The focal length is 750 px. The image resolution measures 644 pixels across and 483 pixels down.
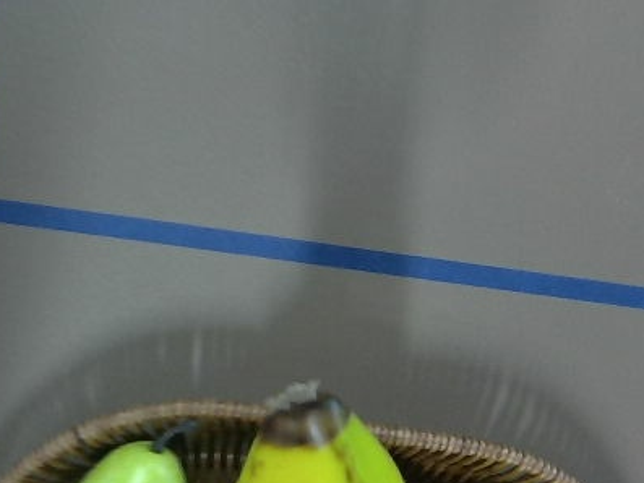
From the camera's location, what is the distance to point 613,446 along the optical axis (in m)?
0.364

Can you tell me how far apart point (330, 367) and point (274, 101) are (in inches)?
4.80

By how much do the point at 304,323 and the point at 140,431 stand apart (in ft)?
0.280

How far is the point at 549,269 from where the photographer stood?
1.141 ft

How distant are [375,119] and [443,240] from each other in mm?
63

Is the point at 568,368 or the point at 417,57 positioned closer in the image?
the point at 417,57

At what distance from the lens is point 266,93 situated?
0.321m

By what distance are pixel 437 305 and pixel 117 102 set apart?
168 millimetres

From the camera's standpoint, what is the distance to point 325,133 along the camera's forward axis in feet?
1.071

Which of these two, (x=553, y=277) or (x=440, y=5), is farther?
(x=553, y=277)

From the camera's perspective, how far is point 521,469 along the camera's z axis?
1.030ft

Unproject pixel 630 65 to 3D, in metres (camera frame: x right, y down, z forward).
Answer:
(0.136, -0.078, 0.338)

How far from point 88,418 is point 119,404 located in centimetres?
1.5

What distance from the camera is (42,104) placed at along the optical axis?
31.0cm

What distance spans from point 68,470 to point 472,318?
186 mm

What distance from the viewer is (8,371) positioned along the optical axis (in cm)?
32.5

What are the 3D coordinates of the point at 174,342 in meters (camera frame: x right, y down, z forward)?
(-0.066, 0.045, 0.332)

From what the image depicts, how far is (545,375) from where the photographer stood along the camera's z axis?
1.165 feet

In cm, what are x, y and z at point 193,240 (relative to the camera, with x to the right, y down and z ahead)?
(-5.6, 0.0, 32.7)

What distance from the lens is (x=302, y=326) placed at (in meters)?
0.338

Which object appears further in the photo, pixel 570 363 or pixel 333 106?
pixel 570 363
